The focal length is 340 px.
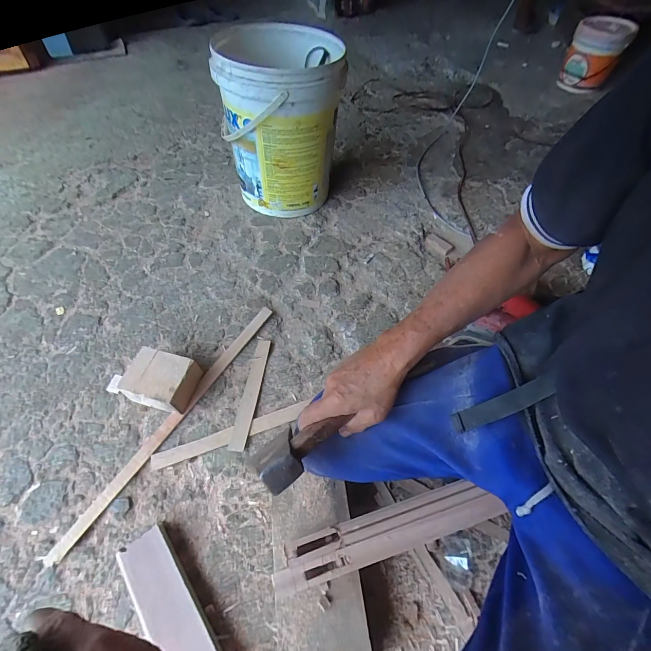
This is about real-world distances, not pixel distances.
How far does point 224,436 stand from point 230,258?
1.509 feet

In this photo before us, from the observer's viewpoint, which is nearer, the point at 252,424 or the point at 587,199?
the point at 587,199

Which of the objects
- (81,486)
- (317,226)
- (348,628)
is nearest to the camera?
(348,628)

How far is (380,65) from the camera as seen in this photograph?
1587 millimetres

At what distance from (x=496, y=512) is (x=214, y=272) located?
2.439 ft

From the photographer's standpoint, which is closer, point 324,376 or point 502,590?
point 502,590

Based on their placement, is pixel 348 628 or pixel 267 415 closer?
pixel 348 628

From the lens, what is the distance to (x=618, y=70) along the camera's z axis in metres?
1.355

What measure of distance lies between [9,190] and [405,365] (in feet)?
4.207

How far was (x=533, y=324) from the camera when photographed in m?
0.430

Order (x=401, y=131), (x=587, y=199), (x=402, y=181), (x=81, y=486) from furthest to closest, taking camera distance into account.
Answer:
(x=401, y=131) > (x=402, y=181) > (x=81, y=486) > (x=587, y=199)

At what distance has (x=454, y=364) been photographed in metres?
0.441

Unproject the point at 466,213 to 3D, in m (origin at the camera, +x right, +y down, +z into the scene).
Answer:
(0.405, -0.321, 0.978)

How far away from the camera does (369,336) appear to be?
75.4cm

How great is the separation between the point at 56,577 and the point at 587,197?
0.838m

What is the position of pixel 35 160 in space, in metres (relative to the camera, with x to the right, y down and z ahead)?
(-0.917, -0.523, 1.082)

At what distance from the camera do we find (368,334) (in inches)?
29.80

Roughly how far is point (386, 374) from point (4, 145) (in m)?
1.472

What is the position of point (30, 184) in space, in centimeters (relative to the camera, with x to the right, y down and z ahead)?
(-88.6, -42.5, 102.8)

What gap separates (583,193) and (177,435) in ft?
2.242

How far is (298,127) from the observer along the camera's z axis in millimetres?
768

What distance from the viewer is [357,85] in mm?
1423

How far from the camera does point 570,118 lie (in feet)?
4.243
